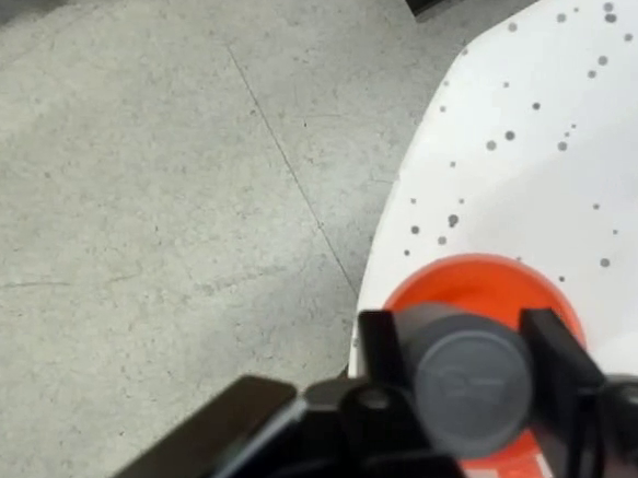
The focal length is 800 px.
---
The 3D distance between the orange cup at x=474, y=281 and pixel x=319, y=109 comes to 603 millimetres.
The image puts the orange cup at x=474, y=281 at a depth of 208 millimetres.
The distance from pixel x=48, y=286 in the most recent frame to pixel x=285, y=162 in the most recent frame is 281 millimetres.
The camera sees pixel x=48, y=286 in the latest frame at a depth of 841 millimetres.
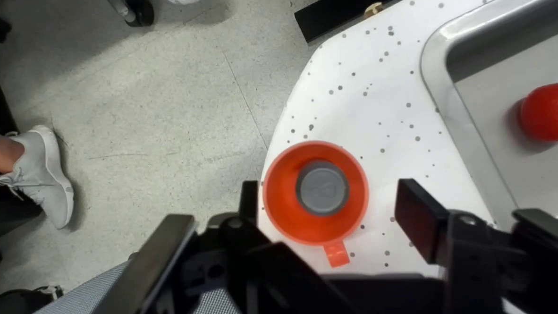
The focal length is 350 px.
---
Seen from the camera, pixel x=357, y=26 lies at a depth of 222 millimetres.
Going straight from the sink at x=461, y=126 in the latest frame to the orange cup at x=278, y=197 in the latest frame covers 118 millimetres.
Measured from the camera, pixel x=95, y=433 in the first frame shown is 829 millimetres away.
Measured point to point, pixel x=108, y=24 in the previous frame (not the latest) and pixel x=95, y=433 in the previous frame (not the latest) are 424 millimetres apart.
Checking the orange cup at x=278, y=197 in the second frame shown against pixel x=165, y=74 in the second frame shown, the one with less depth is the orange cup at x=278, y=197 in the second frame shown.
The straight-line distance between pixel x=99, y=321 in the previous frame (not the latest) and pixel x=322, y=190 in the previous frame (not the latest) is 268 millimetres.
